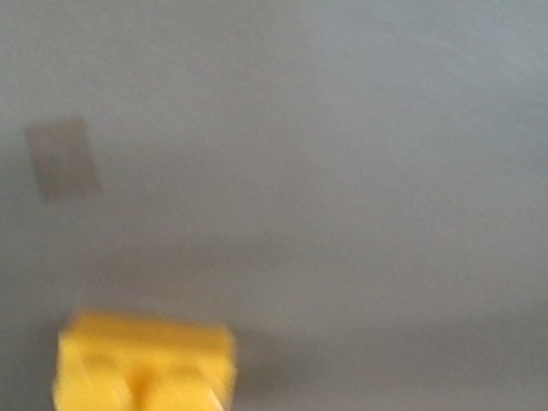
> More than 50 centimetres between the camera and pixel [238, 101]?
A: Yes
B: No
B
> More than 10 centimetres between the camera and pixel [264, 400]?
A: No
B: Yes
B
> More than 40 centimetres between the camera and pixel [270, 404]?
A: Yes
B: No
B
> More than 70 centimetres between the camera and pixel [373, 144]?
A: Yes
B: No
B
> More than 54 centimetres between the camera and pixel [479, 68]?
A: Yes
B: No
B
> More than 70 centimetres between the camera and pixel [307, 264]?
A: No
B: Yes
A
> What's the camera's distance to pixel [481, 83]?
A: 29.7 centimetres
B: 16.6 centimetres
A
